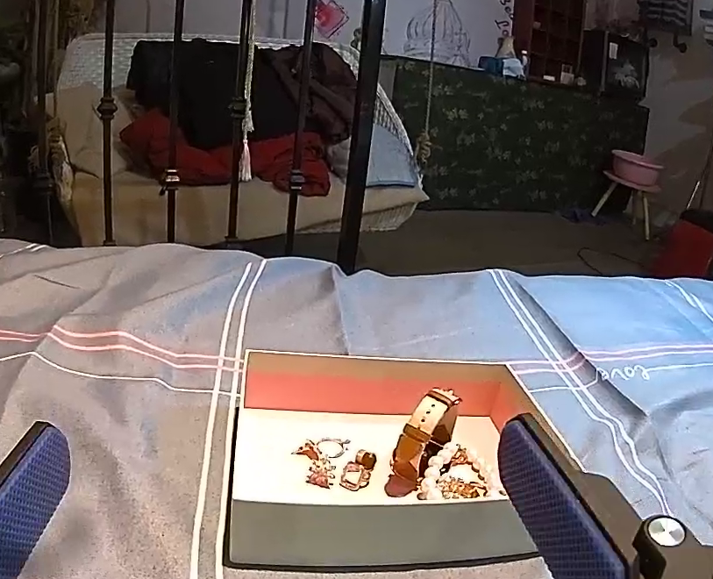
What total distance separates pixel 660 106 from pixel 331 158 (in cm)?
254.6

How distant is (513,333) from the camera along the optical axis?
53.6 cm

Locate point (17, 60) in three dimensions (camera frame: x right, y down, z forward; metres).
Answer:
(-1.327, -0.919, 1.700)

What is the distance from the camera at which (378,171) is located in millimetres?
1588

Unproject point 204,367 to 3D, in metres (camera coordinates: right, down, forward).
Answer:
(-0.119, 0.062, 0.412)

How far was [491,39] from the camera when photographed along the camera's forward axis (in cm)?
286.6

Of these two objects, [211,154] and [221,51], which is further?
[221,51]

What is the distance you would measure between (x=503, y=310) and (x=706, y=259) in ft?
5.891

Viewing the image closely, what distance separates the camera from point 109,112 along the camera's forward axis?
0.772 meters

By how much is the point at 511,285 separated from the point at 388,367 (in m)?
0.310

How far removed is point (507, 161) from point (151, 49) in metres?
1.905

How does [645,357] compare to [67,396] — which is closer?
[67,396]

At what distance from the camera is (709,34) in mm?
2393

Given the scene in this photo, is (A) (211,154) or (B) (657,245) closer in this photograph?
(A) (211,154)

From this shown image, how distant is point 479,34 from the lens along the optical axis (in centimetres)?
282.6

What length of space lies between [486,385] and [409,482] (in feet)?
0.354

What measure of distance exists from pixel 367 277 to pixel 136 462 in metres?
0.367

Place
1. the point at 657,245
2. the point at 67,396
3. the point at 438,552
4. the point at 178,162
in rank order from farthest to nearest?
the point at 657,245, the point at 178,162, the point at 67,396, the point at 438,552

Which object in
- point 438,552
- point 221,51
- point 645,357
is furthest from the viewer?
point 221,51

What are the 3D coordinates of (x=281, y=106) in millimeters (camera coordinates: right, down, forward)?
(-222, -564, 1590)

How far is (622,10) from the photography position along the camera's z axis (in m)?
2.991

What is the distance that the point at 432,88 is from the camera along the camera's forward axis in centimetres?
243.4

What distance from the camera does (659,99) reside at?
296.4 cm
